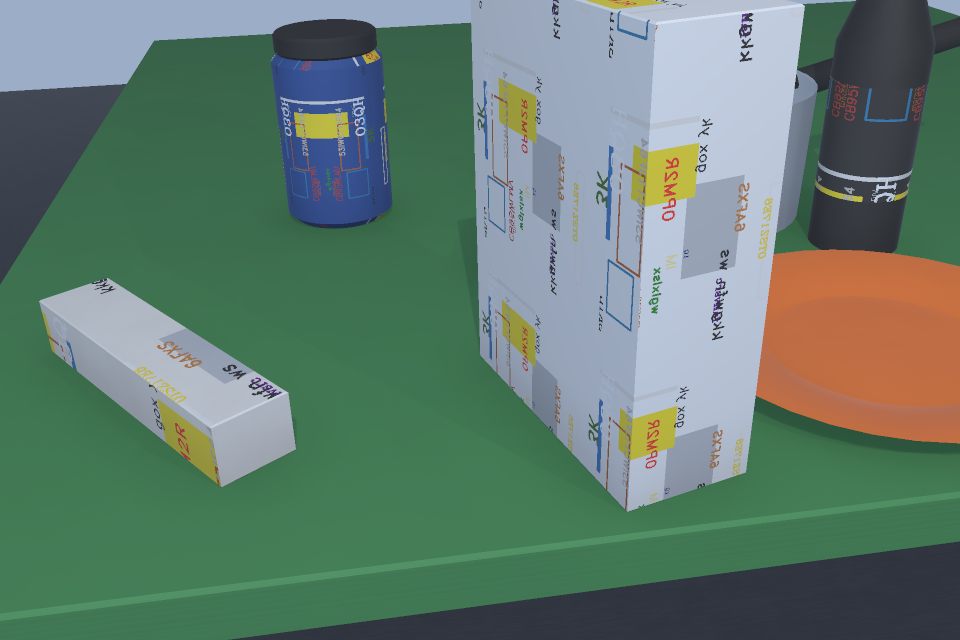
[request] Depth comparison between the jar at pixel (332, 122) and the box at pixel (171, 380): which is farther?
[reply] the jar
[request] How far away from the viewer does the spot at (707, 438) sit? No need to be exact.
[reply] about 0.44 meters
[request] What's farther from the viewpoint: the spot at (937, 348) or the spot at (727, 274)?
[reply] the spot at (937, 348)
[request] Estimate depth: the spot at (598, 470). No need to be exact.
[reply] about 0.45 meters
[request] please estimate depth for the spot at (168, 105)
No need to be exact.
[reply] about 1.05 meters
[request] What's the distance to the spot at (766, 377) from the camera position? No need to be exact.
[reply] about 0.51 meters
